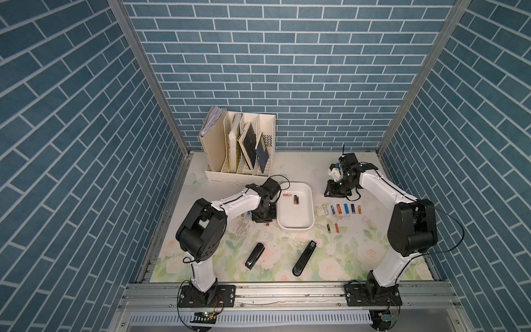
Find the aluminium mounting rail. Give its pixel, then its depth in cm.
(259, 291), 96.9 cm
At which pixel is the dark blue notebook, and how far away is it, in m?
(261, 149), 1.088 m
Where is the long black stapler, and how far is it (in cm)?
(297, 269), 76.8 cm
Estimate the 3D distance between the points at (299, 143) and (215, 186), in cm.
55.1
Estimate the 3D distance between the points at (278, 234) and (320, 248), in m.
0.191
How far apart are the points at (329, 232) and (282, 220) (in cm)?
21.7
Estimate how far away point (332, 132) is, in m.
1.175
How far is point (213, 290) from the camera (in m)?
0.653
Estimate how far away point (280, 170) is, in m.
1.148
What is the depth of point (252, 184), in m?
0.708
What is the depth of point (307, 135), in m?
1.180
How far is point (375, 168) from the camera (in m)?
0.677
